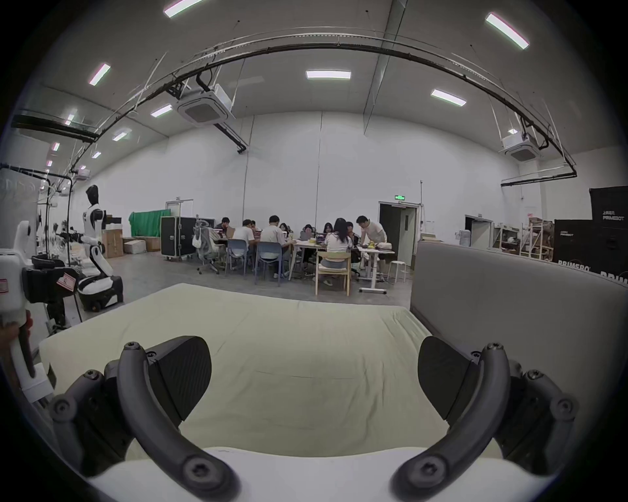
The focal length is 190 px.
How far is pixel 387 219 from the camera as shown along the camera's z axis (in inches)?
253.76

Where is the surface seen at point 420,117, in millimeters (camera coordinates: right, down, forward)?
(3843, -4804, 4825)

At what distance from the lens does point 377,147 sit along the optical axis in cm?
551.2

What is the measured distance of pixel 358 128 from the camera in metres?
5.476

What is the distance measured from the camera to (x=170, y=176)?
6.072 m

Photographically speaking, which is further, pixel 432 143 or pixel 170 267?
pixel 432 143

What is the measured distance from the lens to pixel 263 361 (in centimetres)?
65.3

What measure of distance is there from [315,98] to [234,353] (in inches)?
266.29

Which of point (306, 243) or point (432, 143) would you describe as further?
point (432, 143)

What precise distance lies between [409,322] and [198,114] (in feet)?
14.725

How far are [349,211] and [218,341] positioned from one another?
221.19 inches

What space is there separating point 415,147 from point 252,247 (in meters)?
6.363

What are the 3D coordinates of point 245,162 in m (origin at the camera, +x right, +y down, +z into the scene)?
(-2.411, -3.170, 5.860)

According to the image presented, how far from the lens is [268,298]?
134.6cm

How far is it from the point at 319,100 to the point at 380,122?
2314mm

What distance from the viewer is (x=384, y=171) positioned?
220.64 inches

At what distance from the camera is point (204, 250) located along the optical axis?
3523 mm

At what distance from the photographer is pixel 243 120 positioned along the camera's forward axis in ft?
18.566

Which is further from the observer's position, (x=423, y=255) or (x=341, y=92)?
(x=341, y=92)

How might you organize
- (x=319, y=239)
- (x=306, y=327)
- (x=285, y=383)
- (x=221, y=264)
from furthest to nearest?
(x=221, y=264) → (x=319, y=239) → (x=306, y=327) → (x=285, y=383)

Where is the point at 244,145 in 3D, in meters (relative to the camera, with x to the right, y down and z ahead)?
(-2.403, -3.690, 5.516)

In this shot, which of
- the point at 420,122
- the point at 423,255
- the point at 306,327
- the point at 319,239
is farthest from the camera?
the point at 420,122

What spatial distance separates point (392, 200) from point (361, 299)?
4.208 m
